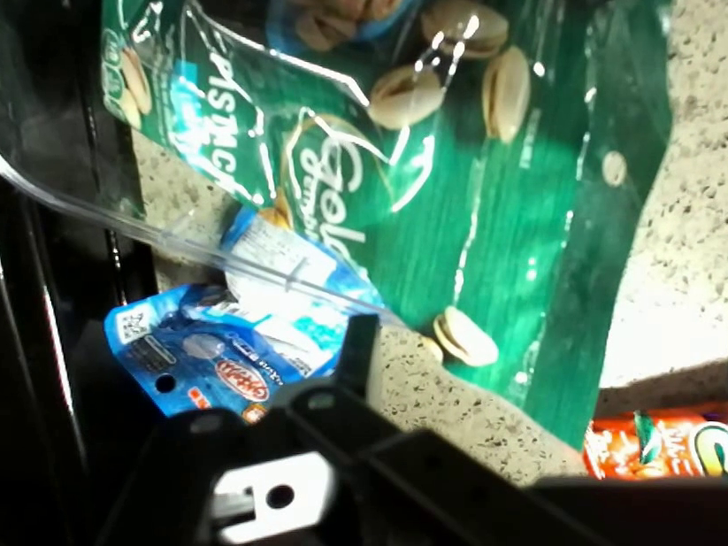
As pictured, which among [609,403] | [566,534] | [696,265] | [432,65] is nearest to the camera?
[566,534]

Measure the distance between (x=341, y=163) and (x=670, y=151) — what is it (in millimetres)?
139

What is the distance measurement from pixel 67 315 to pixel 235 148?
0.394 feet

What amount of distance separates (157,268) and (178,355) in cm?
4.8

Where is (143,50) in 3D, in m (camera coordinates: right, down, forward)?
(-0.066, -0.068, 0.208)

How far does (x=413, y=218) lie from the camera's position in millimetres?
167

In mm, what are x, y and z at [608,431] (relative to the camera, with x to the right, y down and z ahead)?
(108, 70, 277)

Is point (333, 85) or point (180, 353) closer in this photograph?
point (333, 85)

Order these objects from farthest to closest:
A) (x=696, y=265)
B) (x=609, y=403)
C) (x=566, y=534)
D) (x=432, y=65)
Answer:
(x=609, y=403)
(x=696, y=265)
(x=432, y=65)
(x=566, y=534)

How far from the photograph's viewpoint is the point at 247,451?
0.112 metres

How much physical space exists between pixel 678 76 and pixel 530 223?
0.119m

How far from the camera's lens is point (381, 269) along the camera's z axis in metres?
0.176

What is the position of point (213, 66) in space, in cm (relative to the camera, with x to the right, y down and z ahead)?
(-4.2, -5.8, 19.0)

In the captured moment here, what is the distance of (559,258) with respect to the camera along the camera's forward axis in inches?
6.15

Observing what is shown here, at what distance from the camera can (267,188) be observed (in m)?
0.195

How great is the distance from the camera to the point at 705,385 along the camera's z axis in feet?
0.879

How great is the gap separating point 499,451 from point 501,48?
0.215 meters

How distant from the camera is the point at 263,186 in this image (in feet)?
0.643

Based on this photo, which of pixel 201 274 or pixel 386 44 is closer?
pixel 386 44

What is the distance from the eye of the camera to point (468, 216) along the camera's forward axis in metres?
0.161

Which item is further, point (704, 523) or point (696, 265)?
point (696, 265)

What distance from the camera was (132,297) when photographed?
0.305m

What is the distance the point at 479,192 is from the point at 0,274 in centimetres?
19.5
